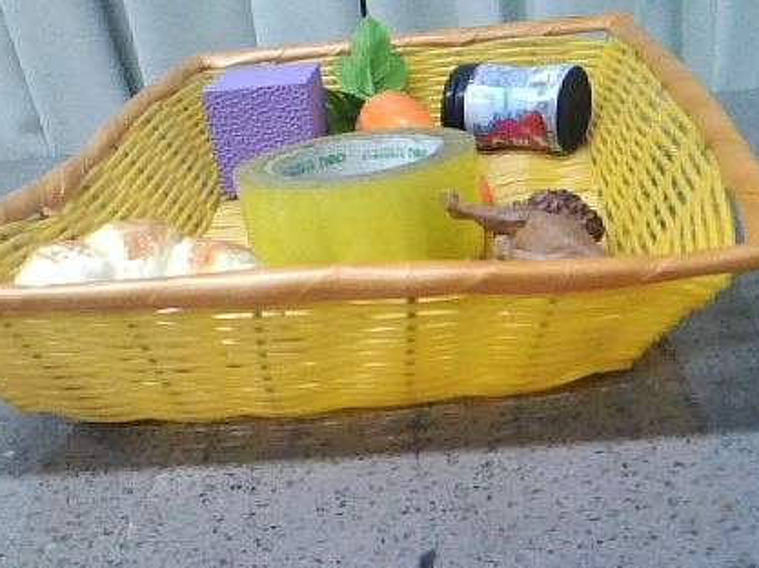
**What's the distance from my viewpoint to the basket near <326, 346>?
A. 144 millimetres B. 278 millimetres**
B

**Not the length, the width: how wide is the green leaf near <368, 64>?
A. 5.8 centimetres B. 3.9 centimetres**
B

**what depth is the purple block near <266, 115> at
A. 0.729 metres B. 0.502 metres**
B

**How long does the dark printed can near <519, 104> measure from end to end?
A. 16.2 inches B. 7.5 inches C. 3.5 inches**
C

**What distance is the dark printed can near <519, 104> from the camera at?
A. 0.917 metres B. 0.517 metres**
B

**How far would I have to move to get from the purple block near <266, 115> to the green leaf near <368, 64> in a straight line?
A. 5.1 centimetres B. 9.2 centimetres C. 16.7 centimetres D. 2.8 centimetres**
B

